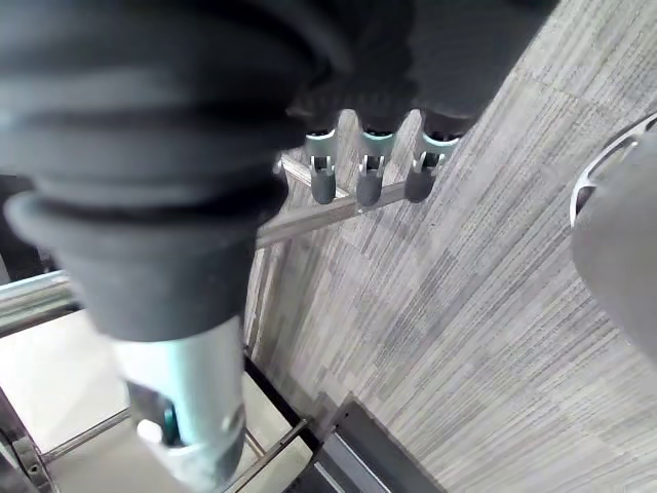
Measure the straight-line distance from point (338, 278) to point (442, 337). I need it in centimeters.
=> 29.7 cm
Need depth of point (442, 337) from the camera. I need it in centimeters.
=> 71.5 cm
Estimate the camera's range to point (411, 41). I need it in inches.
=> 2.5 in
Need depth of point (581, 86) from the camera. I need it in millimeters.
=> 438 mm
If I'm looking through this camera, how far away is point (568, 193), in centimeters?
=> 48.9 cm
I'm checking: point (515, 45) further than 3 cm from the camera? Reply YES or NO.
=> YES
